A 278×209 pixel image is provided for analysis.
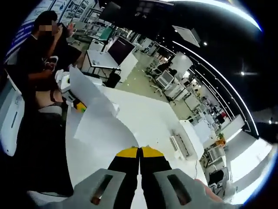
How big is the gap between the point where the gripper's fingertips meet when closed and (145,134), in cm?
51.9

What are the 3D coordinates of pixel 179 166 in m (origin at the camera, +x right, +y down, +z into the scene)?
(0.338, 0.505, 0.577)

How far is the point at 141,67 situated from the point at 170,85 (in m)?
2.209

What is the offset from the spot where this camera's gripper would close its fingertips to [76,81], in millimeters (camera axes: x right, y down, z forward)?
(-206, -131, 100)

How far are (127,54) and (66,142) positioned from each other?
74.5cm

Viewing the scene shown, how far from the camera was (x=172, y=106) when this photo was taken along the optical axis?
3.362m

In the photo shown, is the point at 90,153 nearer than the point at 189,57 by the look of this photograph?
Yes

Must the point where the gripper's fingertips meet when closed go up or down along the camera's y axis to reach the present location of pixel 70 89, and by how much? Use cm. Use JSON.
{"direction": "up", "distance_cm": 11.7}

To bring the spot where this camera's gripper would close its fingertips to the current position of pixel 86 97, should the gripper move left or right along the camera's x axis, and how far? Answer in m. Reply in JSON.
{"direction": "left", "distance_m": 0.178}

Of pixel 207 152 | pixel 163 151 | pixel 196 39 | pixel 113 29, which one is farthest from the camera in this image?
pixel 207 152

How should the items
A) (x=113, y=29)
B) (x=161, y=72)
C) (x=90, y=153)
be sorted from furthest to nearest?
(x=161, y=72), (x=113, y=29), (x=90, y=153)

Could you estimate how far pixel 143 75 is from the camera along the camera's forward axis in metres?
3.964

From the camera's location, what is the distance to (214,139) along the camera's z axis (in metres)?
2.090

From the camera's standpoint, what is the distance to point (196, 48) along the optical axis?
3071mm

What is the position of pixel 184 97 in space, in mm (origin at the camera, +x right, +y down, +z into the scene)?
(2861, -505, 5286)

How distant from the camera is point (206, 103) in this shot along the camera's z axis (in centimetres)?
451.0

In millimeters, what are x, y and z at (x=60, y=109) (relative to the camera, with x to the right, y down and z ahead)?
(-510, 22, 436)

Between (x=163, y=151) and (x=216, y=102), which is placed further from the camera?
(x=216, y=102)

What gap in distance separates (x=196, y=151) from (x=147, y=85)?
3.077 m

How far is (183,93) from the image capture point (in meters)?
3.864

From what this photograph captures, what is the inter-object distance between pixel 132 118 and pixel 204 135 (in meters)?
0.820

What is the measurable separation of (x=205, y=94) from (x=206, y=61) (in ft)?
7.311

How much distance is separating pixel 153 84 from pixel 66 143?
3.869 meters

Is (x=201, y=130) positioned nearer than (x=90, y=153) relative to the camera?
No

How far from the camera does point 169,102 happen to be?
342.4 cm

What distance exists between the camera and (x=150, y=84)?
370.8 cm

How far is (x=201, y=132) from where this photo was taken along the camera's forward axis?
825 mm
